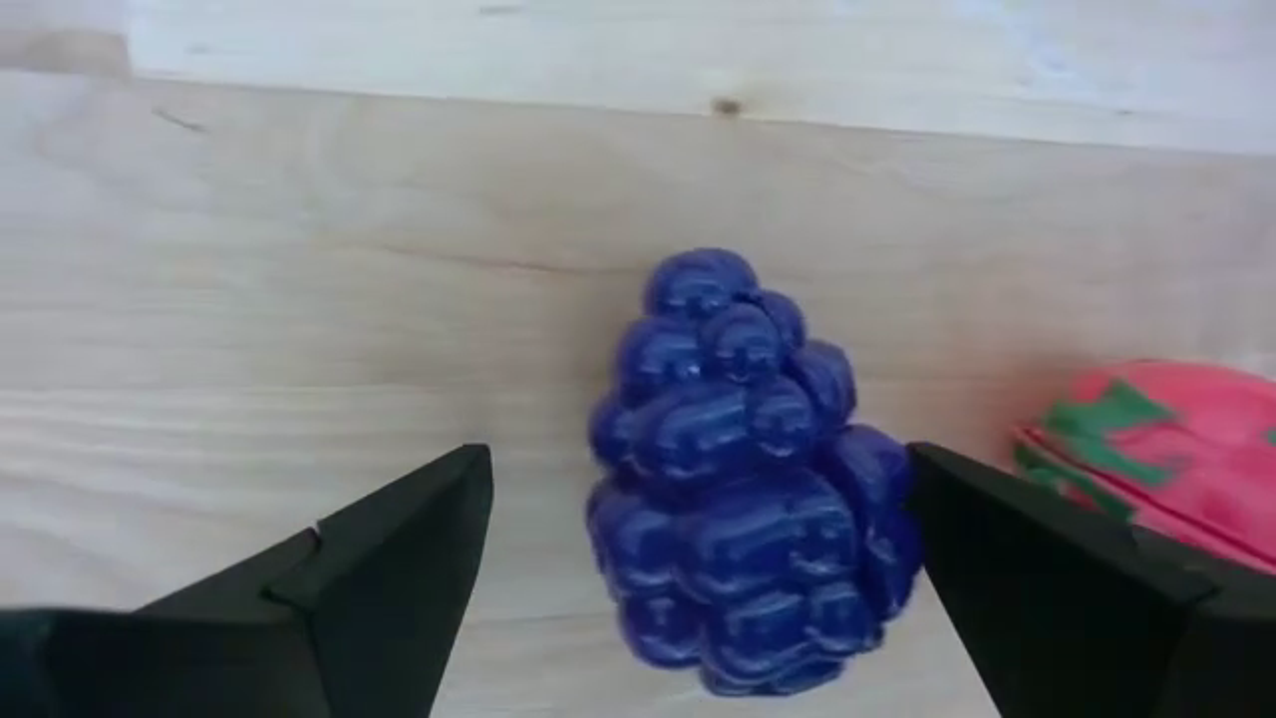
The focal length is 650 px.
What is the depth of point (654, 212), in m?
0.11
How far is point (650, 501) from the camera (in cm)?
9.0
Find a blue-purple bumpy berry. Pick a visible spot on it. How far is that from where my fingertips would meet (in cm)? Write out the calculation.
Where the fingertips would meet: at (703, 478), depth ≈ 11.0 cm
Blue-purple bumpy berry: at (750, 489), depth ≈ 8.7 cm
Ahead = object depth − fingertip depth = 8.7 − 11.0 = -2.3 cm
Right of the fingertips ≈ 0.4 cm
Down from the fingertips ≈ -0.2 cm
Distance = √(ahead² + right² + down²) = √((-2.3)² + 0.4² + (-0.2)²) = 2.3 cm
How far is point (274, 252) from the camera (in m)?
0.10
